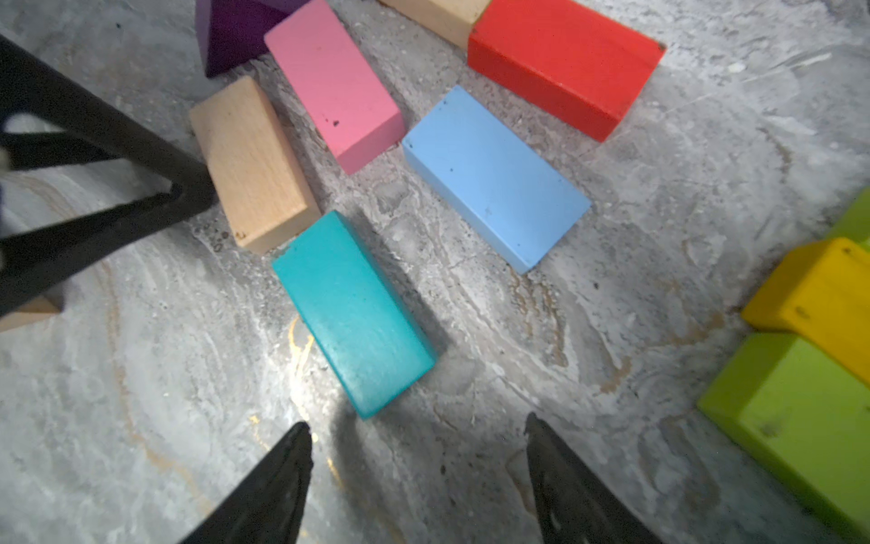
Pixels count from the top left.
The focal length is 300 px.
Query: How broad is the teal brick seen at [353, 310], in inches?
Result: 1.1 inches
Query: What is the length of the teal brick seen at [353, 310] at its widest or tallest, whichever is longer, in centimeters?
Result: 5.9 centimeters
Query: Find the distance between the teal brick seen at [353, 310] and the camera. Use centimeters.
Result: 9.7 centimeters
